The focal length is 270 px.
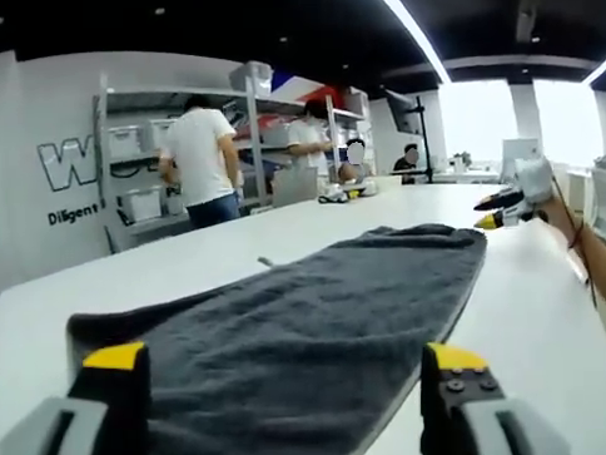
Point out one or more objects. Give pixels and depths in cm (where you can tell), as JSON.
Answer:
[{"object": "long white table", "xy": [554, 303]}, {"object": "dark grey plush terry towel", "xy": [314, 329], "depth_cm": 27.9}]

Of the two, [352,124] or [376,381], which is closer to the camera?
[376,381]

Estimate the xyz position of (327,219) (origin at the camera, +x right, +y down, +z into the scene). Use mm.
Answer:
(83, -26, 898)

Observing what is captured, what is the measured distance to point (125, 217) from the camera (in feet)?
5.878

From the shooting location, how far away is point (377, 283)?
372mm

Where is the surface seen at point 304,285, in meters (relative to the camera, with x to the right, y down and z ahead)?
(0.003, 0.088, 0.396)

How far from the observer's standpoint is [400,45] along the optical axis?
3378 millimetres

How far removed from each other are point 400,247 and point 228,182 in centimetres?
127.6

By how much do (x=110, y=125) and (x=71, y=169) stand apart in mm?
556

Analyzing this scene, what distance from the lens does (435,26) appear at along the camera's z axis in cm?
265.7

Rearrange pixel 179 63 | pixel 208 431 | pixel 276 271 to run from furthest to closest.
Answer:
pixel 179 63, pixel 276 271, pixel 208 431

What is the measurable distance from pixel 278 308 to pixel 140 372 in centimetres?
25.9

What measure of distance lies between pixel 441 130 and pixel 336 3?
3846 mm

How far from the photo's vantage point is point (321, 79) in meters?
4.520

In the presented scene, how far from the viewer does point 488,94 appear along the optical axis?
391.8cm

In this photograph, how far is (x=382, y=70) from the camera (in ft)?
14.749

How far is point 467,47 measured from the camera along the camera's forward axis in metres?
3.073

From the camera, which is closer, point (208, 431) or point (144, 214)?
point (208, 431)
